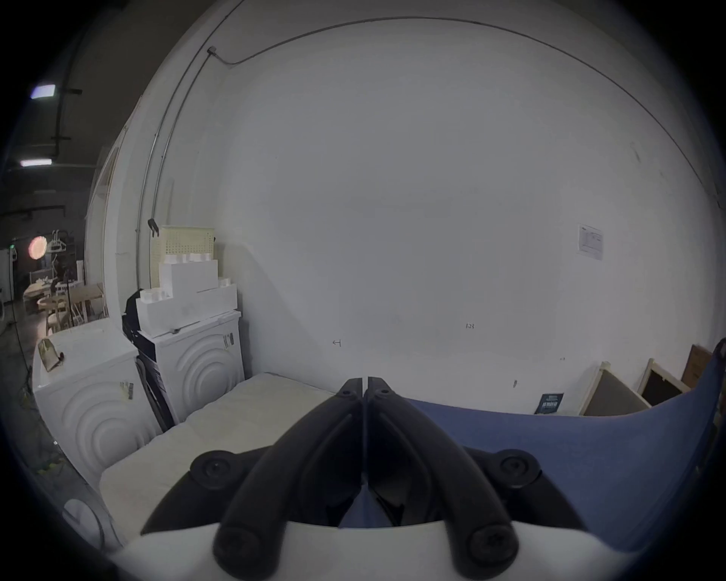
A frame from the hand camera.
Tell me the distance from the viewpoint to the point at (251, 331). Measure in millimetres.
The depth is 1294 mm.

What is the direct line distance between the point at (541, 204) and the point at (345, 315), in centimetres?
roughly 113 cm

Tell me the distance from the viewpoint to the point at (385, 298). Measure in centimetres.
I'd estimate 101 cm.

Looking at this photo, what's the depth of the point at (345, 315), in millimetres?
1080 mm or so.

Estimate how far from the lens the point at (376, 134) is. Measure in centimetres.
Its depth is about 90 cm.

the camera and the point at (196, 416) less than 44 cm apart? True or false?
False.

